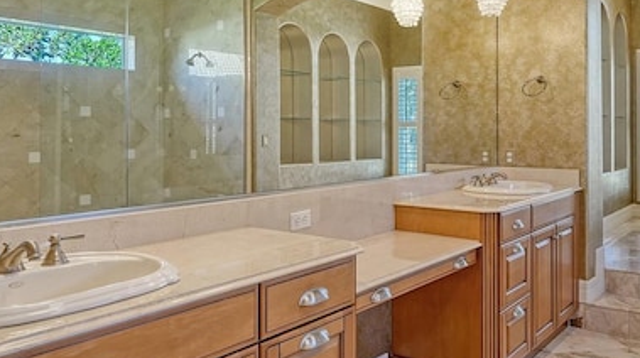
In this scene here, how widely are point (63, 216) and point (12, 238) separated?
17cm

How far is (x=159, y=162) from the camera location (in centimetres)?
211

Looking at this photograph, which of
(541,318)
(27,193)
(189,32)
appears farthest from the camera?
(541,318)

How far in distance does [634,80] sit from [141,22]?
580cm

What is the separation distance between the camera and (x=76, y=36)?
189 cm

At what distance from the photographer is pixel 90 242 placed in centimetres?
185

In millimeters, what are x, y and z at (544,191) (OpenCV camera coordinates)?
(1463, 84, 3402)

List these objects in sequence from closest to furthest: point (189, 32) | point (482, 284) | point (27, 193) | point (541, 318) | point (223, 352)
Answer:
point (223, 352) → point (27, 193) → point (189, 32) → point (482, 284) → point (541, 318)

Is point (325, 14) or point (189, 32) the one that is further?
point (325, 14)

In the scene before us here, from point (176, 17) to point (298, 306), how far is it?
1.20 m

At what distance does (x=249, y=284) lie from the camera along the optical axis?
154 centimetres

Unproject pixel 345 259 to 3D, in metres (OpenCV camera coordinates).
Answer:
(0.09, 0.27, 1.85)

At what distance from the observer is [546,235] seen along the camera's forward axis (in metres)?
3.20

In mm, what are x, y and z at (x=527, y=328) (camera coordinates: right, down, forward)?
(1197, 857, 3062)

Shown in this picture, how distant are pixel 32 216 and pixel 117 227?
0.80ft

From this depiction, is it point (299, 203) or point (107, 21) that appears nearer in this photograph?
point (107, 21)

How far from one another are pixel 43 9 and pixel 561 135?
10.4 ft

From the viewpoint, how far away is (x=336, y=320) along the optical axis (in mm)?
1843

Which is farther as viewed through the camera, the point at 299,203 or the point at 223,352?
the point at 299,203

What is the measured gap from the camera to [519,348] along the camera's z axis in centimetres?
298

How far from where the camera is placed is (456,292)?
282cm

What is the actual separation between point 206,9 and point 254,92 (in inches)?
15.4

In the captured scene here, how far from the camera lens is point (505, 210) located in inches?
109
